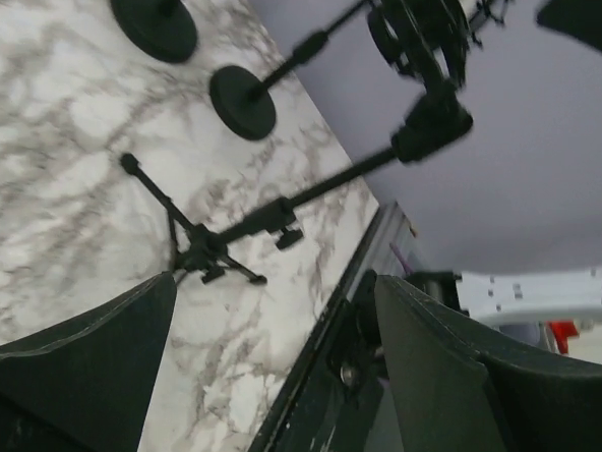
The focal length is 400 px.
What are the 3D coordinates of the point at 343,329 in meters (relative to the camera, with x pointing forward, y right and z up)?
(0.535, 0.057, -0.139)

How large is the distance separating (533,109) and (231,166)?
0.47 metres

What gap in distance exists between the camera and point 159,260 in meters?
0.37

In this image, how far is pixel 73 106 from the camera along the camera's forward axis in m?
0.36

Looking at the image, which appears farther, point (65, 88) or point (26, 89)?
point (65, 88)

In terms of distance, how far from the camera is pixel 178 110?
0.46 metres

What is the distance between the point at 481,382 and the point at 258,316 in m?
0.39

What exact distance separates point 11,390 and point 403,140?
0.650 feet

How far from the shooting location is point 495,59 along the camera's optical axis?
60.4cm

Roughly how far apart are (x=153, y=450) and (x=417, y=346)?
0.970 ft

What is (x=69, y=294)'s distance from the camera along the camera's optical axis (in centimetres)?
30.4

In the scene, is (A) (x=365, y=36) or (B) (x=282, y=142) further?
(A) (x=365, y=36)

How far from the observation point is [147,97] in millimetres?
431

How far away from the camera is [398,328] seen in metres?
0.12

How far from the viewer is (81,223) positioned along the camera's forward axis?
33.1 cm

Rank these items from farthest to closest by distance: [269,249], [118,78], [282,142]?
[282,142] > [269,249] > [118,78]

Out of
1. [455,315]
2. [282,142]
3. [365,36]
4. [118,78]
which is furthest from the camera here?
[365,36]

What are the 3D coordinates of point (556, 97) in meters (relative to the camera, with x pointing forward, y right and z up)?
(0.597, 0.380, 0.191)

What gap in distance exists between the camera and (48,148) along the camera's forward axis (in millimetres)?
331

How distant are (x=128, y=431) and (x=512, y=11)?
0.68m

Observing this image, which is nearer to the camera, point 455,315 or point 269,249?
point 455,315

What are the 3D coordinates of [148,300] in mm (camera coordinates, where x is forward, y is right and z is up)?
(120, -46, -23)

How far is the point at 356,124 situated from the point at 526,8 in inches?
11.78
